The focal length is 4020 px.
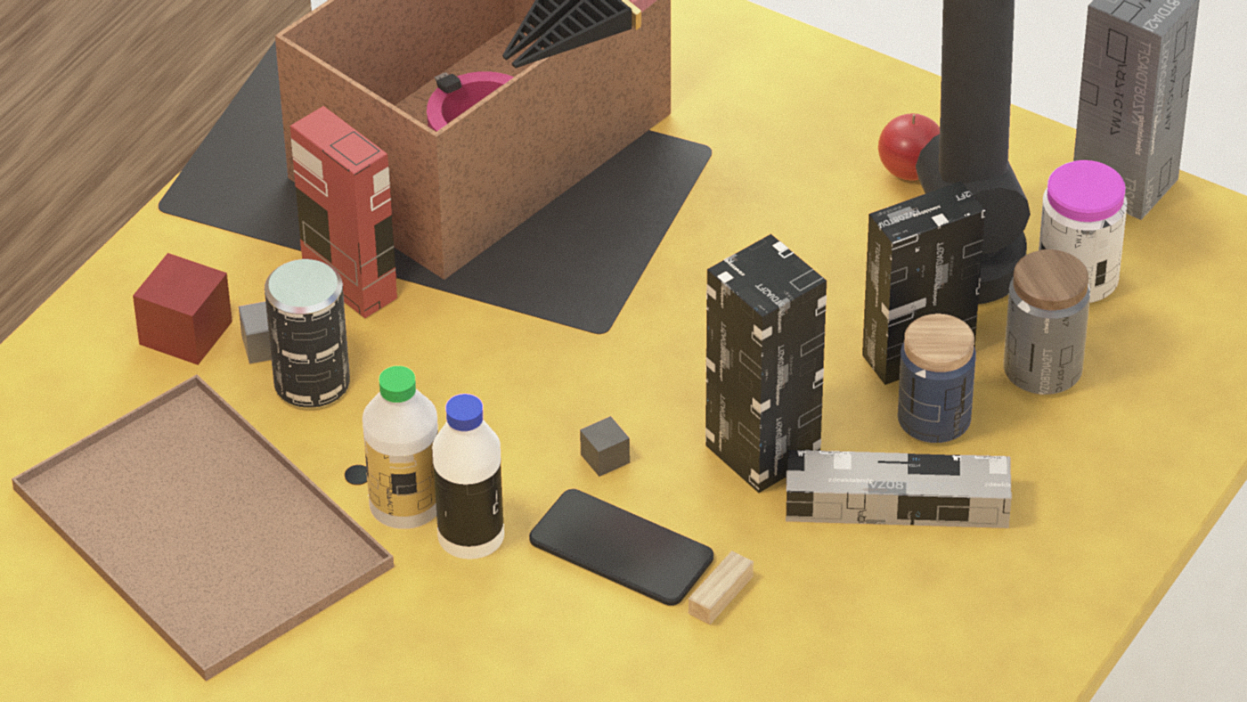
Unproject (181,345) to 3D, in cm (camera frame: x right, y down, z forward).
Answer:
(-38.4, -0.5, 348.8)

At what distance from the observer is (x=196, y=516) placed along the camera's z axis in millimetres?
3365

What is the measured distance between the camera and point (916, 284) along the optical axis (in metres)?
3.40

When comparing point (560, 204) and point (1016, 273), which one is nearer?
point (1016, 273)

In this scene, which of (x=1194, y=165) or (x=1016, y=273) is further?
(x=1194, y=165)

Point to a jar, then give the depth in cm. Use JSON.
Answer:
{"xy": [936, 379], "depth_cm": 336.0}

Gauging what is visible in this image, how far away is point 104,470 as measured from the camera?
3.40m

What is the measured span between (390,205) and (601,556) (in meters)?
0.38

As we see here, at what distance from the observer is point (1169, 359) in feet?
11.45

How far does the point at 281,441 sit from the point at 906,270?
552 mm

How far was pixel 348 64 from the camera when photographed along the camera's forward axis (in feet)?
11.95

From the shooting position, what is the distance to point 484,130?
11.485 feet

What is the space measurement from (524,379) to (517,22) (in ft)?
1.55

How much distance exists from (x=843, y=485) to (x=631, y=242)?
14.92 inches

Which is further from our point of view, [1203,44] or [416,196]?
[1203,44]

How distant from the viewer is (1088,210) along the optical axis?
346.0 cm

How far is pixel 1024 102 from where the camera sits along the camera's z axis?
4.72m

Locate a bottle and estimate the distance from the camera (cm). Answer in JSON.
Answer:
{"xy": [400, 451], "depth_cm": 329.0}

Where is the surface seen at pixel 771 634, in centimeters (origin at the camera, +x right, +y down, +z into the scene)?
(12.1, 23.1, 327.0)
